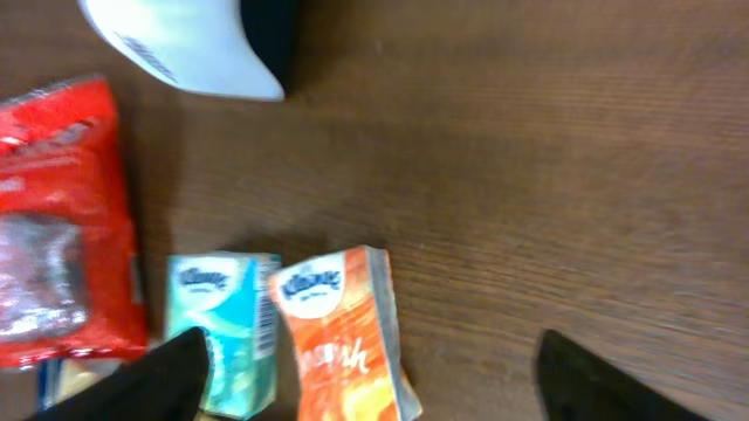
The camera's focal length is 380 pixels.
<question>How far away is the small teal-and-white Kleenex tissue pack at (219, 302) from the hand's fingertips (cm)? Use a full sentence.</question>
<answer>The small teal-and-white Kleenex tissue pack at (219, 302) is located 10.8cm from the end effector's fingertips.</answer>
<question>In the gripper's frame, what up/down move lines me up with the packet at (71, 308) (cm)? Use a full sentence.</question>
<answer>In the gripper frame, the vertical correction needed to align with the packet at (71, 308) is 6.3cm down.</answer>
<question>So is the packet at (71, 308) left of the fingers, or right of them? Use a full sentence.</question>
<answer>To reach the packet at (71, 308), the hand has to go left.</answer>
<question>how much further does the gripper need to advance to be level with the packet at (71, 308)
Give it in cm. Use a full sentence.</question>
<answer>Depth-wise, along the approach, the packet at (71, 308) lies in front of the fingers by 9.1cm.</answer>
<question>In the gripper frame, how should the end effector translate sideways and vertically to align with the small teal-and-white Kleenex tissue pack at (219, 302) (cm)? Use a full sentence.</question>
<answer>The in-plane displacement from the gripper axis to the small teal-and-white Kleenex tissue pack at (219, 302) amounts to 7.1cm to the left and 4.1cm down.</answer>
